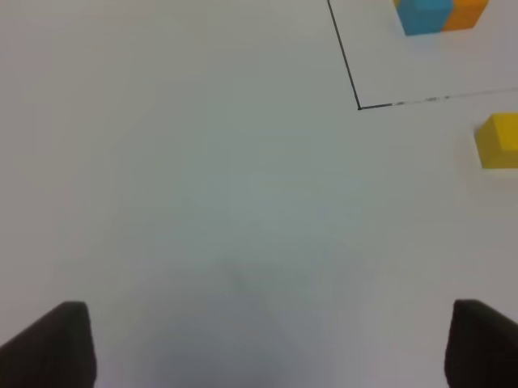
State the lateral offset of the yellow cube at (497, 137) with respect to the gripper tips. Report lengths in centimeters. Right by 21.4 cm
After a 20 cm push forward along its pointing axis, is the end effector still shy of the yellow cube at (497, 137)? Yes
